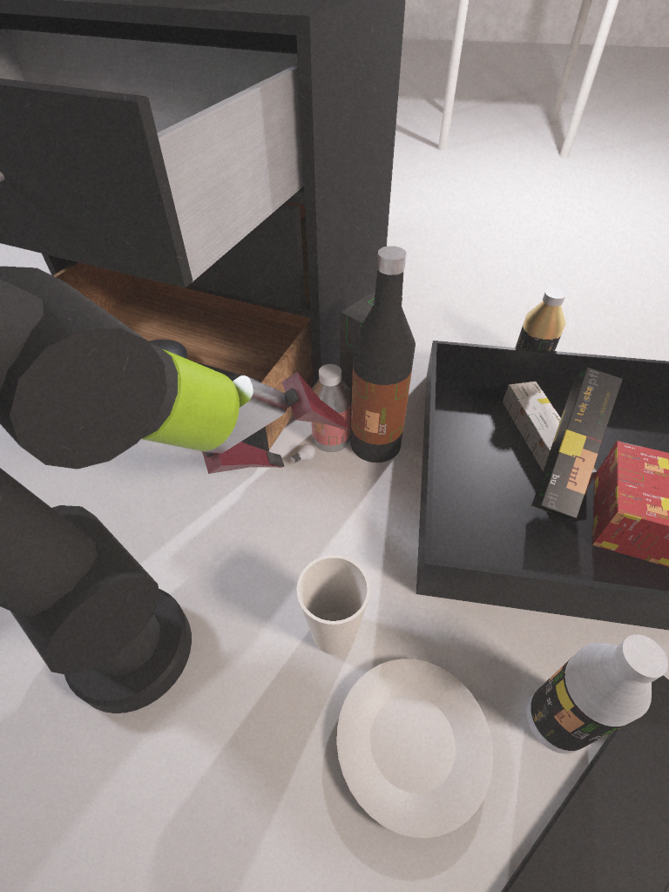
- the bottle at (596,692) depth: 37.7 centimetres
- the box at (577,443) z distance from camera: 61.0 centimetres
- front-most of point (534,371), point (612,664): point (612,664)
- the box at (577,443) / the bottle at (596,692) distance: 32.0 centimetres
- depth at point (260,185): 49.2 centimetres
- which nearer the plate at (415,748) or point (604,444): the plate at (415,748)
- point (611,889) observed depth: 39.9 centimetres
